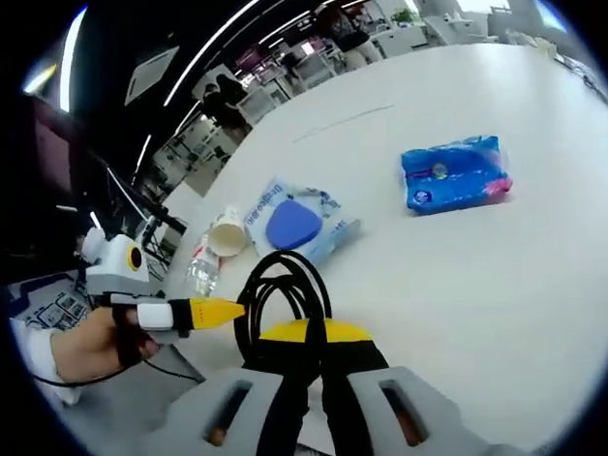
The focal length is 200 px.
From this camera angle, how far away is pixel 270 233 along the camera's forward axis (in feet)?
1.040

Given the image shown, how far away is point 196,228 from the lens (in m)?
0.622

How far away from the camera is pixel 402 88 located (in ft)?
1.274

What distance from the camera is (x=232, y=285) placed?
12.63 inches

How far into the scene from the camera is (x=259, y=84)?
9.389 feet

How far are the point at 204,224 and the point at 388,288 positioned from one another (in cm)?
56.6

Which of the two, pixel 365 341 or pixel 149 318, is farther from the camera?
pixel 149 318

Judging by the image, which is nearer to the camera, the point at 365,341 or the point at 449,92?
the point at 365,341

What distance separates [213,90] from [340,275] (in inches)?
144.08

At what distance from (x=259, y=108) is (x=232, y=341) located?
3002mm

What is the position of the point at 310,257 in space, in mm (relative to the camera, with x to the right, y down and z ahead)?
(7, 33, 228)

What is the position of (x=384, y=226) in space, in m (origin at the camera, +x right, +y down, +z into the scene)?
(0.091, -0.002, 0.218)

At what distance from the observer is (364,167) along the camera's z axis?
294mm

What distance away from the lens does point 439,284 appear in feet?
0.483

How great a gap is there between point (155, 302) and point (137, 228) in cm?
79.7

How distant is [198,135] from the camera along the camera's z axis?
4774mm

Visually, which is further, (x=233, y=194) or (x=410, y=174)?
(x=233, y=194)
